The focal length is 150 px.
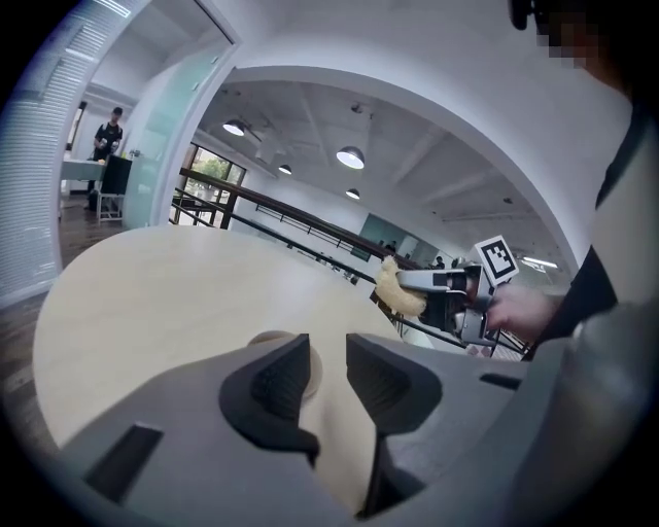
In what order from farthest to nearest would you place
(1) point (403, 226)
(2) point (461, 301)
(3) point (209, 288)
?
(1) point (403, 226) → (3) point (209, 288) → (2) point (461, 301)

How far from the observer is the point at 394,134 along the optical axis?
278.8 cm

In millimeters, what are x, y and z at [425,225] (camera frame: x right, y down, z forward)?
(4077, -1389, 5704)

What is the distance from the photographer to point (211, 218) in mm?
4808

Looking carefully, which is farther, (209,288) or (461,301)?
(209,288)

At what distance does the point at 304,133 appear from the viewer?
3.831m

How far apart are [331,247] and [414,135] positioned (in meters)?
4.858

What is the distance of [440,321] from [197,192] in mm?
6099

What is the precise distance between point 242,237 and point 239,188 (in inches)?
22.66

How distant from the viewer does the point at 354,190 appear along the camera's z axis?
495.4 centimetres

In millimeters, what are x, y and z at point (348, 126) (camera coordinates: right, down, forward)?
(516, -3225, 3036)

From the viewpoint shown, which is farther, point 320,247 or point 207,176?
point 320,247

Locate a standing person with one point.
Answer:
[108,133]

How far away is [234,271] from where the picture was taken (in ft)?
1.420

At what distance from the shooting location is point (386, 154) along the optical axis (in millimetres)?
3712

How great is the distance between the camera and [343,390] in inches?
8.85

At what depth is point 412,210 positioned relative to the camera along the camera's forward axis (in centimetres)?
561.8

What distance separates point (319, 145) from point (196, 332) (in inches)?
214.57
